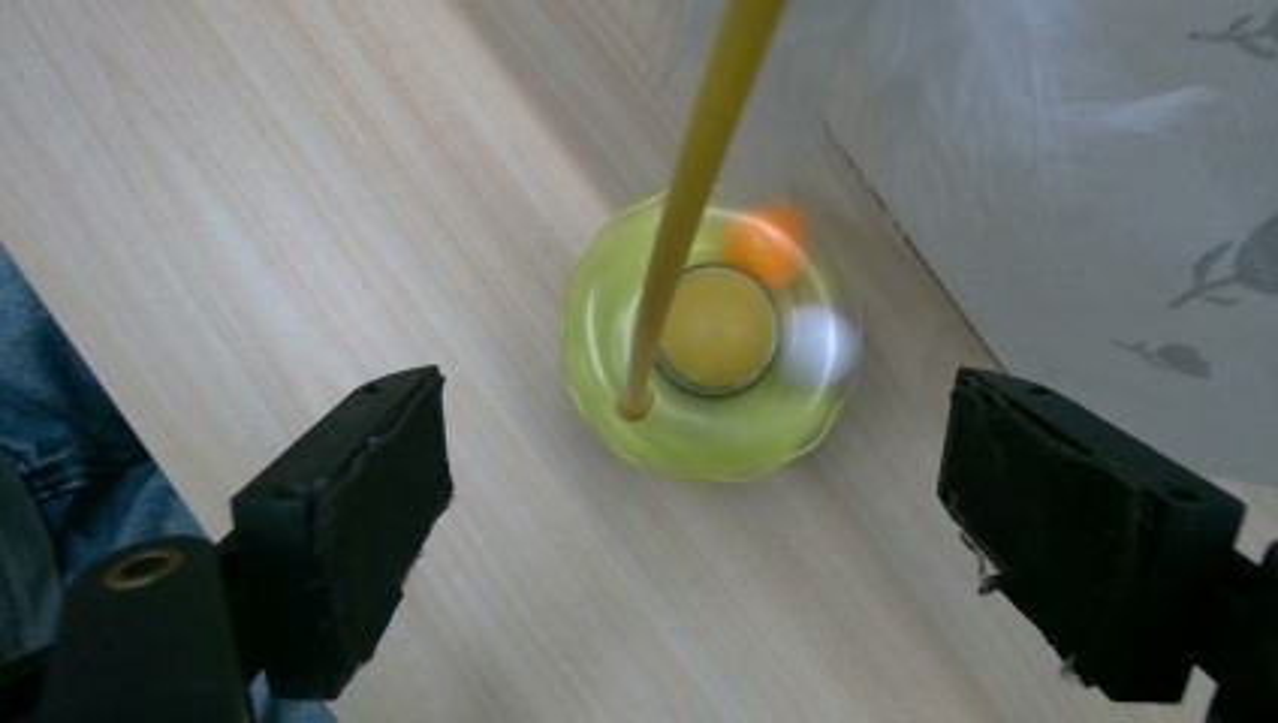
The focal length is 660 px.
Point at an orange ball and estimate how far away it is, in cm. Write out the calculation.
Position in the image: (764, 239)
Opposite edges: (724, 245), (806, 245)
Size in the image = 806 - 724 = 82 px
Real size ≈ 2.3 cm
Depth = focal length × real size / size in the image = 660 × 2.3 / 82 = 18.5 cm
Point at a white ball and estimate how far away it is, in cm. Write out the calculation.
Position in the image: (818, 359)
Opposite edges: (814, 388), (827, 308)
Size in the image = √((827 - 814)² + (388 - 308)²) = 81 px
Real size ≈ 2.3 cm
Depth = focal length × real size / size in the image = 660 × 2.3 / 81 = 18.7 cm
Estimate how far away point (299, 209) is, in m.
0.235
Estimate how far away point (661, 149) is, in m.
0.239
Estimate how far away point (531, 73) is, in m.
0.240
